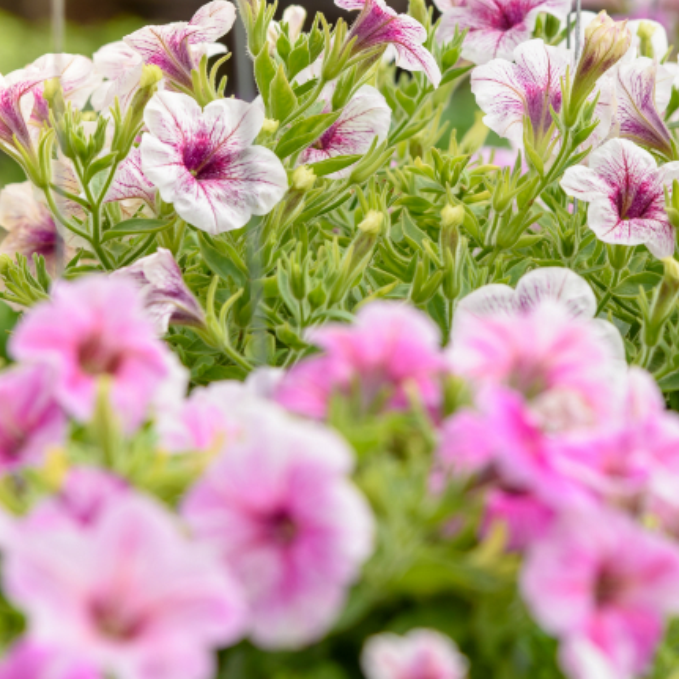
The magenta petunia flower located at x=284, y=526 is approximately 7 cm in width.
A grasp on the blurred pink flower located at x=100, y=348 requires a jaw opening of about 5 cm.
